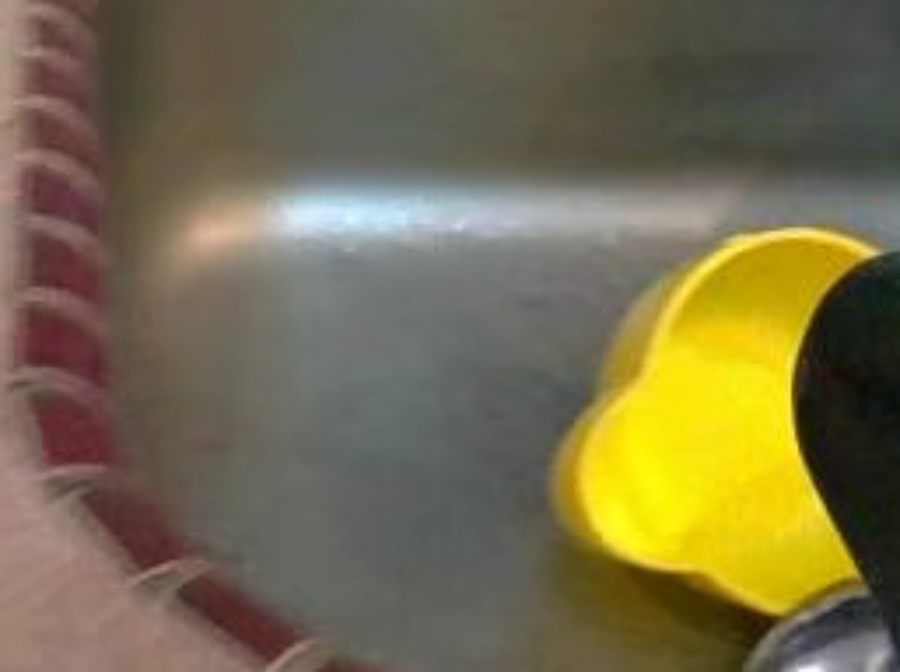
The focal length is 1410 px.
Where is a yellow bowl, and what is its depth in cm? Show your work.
Position in the image: (709, 456)
Edges: (702, 592), (720, 250)
Size in pixels = √((720 − 702)² + (592 − 250)²) = 342 px
Actual size ≈ 9.2 cm
Depth = focal length × actual size ÷ size in pixels = 1410 × 9.2 ÷ 342 = 37.9 cm
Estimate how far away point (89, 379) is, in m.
0.213
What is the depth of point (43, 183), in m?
0.249
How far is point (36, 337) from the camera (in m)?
0.216
